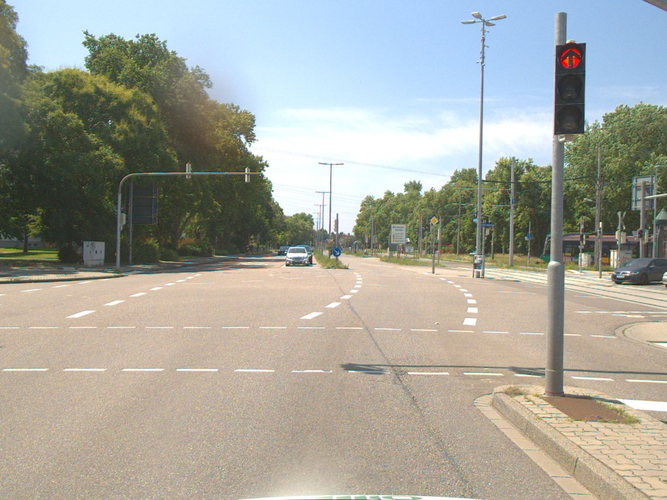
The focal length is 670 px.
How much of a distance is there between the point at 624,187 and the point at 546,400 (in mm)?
79370

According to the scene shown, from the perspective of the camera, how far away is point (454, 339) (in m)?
11.4

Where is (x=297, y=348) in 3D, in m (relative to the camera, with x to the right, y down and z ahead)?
(-0.54, 1.41, 10.06)

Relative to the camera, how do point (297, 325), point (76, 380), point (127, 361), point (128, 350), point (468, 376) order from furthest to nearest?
point (297, 325) > point (128, 350) > point (127, 361) > point (468, 376) > point (76, 380)

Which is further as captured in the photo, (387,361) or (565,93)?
(387,361)

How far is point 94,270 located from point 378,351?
30.5 m

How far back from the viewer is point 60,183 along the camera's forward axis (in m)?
39.5

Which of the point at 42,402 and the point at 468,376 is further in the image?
the point at 468,376

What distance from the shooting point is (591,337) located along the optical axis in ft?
40.5

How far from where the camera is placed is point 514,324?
14062mm

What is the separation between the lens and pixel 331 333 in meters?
11.5

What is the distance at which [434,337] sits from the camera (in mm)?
11545

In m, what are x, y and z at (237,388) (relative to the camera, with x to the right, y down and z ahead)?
(-1.02, 1.41, 7.22)

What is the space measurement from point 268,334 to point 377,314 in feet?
13.9

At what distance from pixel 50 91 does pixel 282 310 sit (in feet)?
101

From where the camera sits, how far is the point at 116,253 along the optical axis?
45799mm

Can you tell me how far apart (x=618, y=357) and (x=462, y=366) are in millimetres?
2943

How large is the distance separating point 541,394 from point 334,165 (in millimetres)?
55603

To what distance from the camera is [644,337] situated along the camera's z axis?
42.2 ft

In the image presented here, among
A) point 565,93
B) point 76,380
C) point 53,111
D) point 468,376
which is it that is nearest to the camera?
point 565,93

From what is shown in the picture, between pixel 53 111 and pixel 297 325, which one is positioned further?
pixel 53 111

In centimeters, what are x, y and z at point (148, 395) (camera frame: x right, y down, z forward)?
(-187, 140, 681)

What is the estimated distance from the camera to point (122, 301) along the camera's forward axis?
1842 centimetres
